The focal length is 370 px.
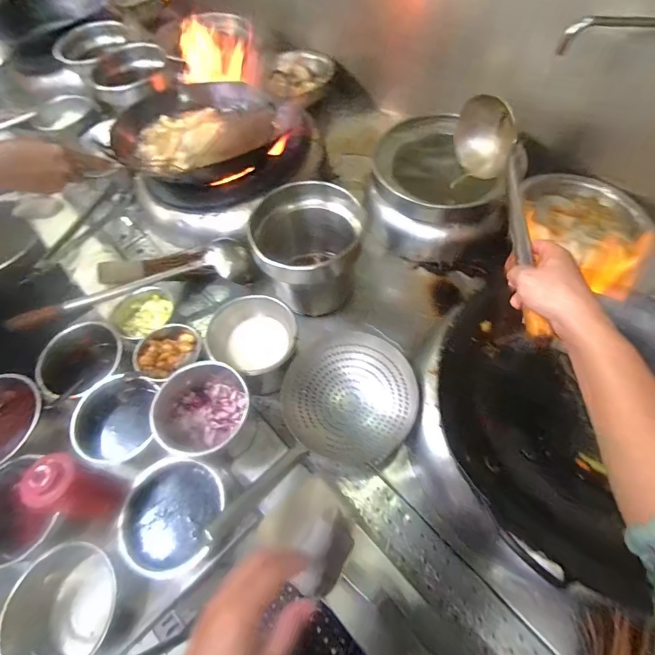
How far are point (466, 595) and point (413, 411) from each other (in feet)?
0.915

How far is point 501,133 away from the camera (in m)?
0.679

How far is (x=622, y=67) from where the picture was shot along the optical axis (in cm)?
72.2

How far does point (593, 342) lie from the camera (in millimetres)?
360

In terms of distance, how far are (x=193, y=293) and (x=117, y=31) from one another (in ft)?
3.118

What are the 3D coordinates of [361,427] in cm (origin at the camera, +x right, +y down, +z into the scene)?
(6.2, 18.3, 68.3)

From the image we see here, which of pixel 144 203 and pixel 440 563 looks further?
pixel 144 203

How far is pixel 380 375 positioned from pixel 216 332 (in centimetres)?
33.1

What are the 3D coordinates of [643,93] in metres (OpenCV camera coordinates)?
(0.624, -0.462, 0.737)

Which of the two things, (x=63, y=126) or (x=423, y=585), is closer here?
(x=423, y=585)

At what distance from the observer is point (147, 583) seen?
53.6 centimetres

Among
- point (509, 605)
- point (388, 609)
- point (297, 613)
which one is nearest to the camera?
point (297, 613)

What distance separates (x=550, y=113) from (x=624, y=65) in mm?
180

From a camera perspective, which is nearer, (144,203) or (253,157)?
(253,157)

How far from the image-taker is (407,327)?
0.824m

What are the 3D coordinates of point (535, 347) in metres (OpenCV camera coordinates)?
(0.354, 0.035, 0.634)

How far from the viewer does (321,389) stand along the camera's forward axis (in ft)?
2.369

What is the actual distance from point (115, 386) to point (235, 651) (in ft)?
1.661

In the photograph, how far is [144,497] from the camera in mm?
585

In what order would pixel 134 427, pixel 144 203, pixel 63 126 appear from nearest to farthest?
pixel 134 427, pixel 144 203, pixel 63 126

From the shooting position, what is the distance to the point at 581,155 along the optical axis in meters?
0.940

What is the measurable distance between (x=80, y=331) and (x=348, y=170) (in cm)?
87.1

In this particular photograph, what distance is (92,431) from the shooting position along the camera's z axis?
648 mm
